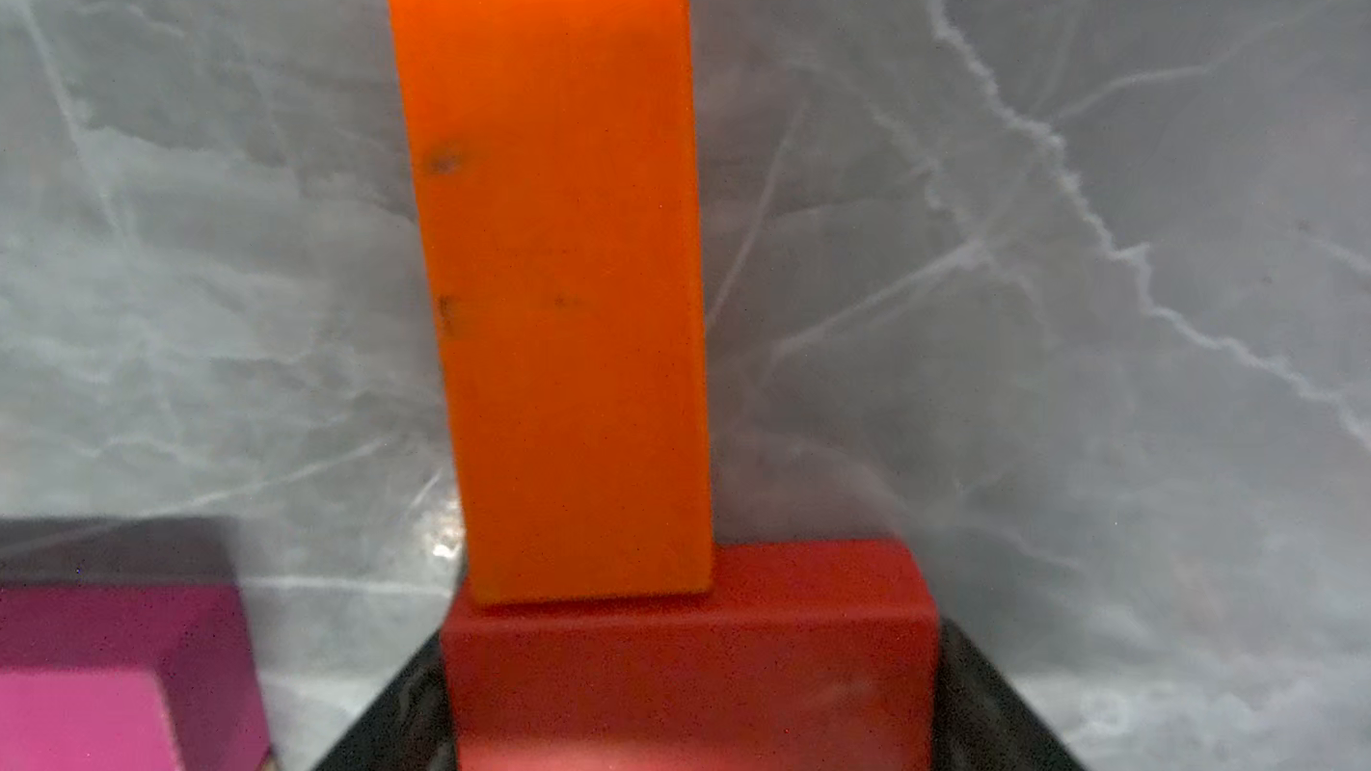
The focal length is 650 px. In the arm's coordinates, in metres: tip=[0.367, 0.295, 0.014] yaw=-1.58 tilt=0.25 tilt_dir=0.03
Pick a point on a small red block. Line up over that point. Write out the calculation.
Small red block: at (687, 684)
Going straight down, the gripper lands at: (670, 660)
Error right in the image ≈ 0.002 m
Error up in the image ≈ 0.009 m (measured in the arm's xy plane; from this camera angle, the point appears below the landing spot)
Image right, in the arm's axes = (cos(yaw), sin(yaw)) = (cos(-1.58), sin(-1.58)) = (-0.009, -1.000)
Image up, in the arm's axes = (-sin(yaw), cos(yaw)) = (1.000, -0.009)
Move = error right · image right + error up · image up = 0.002 · (-0.009, -1.000) + 0.009 · (1.000, -0.009) = (0.009, -0.002) m
Goal = tip + move = (0.367, 0.295) + (0.009, -0.002) = (0.376, 0.293) m
Length of the move = √(0.009² + (-0.002)²) = 0.009 m
Already lined up (within 0.02 m)? 0.009 < 0.02, so yes
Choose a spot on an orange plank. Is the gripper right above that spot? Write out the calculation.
Orange plank: at (552, 173)
Going straight down, the gripper lands at: (670, 660)
Error right in the image ≈ -0.013 m
Error up in the image ≈ 0.067 m
Image right, in the arm's axes = (cos(yaw), sin(yaw)) = (cos(-1.58), sin(-1.58)) = (-0.009, -1.000)
Image up, in the arm's axes = (-sin(yaw), cos(yaw)) = (1.000, -0.009)
Move = error right · image right + error up · image up = -0.013 · (-0.009, -1.000) + 0.067 · (1.000, -0.009) = (0.067, 0.012) m
Goal = tip + move = (0.367, 0.295) + (0.067, 0.012) = (0.434, 0.307) m
Length of the move = √(0.067² + 0.012²) = 0.068 m
Lined up (within 0.02 m)? 0.068 ≥ 0.02, so no
